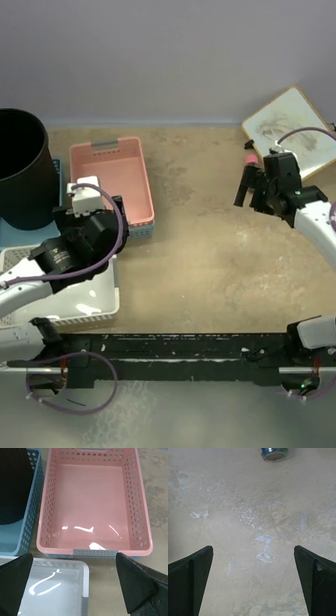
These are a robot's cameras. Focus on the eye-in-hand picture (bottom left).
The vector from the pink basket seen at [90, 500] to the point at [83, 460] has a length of 12.5 centimeters.
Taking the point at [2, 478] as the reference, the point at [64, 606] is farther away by 7.7 centimeters.
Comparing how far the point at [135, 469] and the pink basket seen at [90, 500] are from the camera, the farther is the pink basket seen at [90, 500].
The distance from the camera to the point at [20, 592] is 11.7 centimeters.
